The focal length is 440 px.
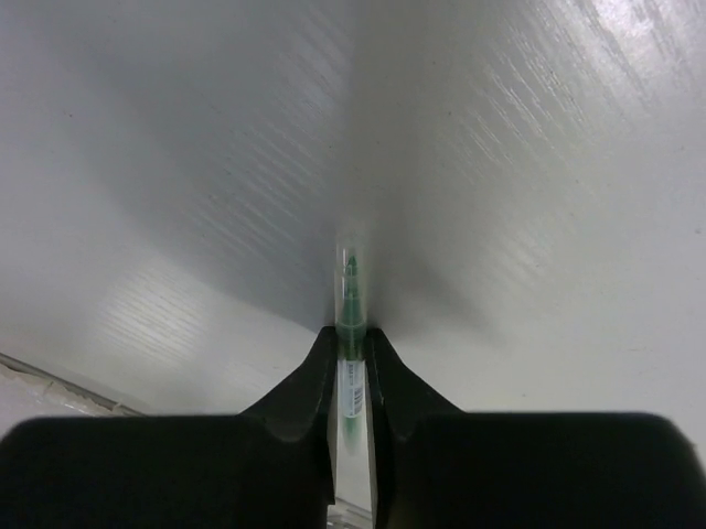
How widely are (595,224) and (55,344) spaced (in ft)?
0.722

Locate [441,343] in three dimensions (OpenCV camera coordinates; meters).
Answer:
(0.027, 0.024, 0.145)

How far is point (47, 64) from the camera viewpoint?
3.60 inches

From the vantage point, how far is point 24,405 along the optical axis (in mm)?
236

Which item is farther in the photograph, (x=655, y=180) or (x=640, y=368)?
(x=640, y=368)

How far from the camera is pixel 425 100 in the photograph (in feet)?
0.275

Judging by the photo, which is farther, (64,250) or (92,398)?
(92,398)

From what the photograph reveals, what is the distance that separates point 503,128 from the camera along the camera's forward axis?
85 mm

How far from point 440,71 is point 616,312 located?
0.085 meters

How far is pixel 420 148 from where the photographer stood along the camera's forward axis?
0.092 m

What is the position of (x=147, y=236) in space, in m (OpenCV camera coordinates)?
(-0.063, -0.010, 0.128)

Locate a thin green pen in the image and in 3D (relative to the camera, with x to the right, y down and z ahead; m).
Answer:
(352, 288), at (-0.003, 0.005, 0.128)

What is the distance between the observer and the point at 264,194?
10.8 cm

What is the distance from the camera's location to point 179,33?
0.082 meters

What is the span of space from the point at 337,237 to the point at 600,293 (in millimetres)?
72

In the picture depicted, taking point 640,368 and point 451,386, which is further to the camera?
point 451,386

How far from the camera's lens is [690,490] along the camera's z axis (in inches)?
1.20
